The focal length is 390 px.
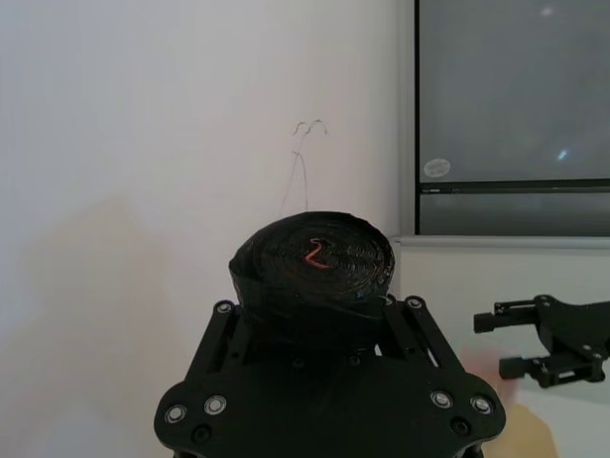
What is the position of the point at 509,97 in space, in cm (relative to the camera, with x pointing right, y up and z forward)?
(59.5, 38.3, 112.7)

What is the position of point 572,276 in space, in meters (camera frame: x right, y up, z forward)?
(0.666, -0.117, 0.959)

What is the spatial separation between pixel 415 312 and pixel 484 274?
3.165 ft

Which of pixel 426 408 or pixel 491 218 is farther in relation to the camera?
pixel 491 218

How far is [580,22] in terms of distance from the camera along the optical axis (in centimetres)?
102.9

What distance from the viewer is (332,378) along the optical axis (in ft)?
0.39

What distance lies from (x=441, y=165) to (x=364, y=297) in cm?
121.4

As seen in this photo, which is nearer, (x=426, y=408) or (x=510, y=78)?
(x=426, y=408)

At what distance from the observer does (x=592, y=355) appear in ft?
0.99

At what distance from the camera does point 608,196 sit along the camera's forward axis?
44.21 inches

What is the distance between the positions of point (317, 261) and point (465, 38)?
1222 millimetres

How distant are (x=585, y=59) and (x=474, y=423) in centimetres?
128.9

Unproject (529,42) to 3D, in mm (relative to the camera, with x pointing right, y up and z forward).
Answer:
(623, 520, 1074)

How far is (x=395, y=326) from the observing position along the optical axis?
14.6 cm

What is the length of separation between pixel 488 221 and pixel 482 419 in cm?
126.0

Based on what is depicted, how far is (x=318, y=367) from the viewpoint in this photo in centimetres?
12.0

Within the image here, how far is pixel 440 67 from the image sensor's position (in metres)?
1.16

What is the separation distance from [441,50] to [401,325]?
1.20 meters

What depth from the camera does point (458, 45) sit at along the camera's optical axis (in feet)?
3.69

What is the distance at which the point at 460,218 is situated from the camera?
126.5 cm

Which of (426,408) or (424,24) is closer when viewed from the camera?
(426,408)
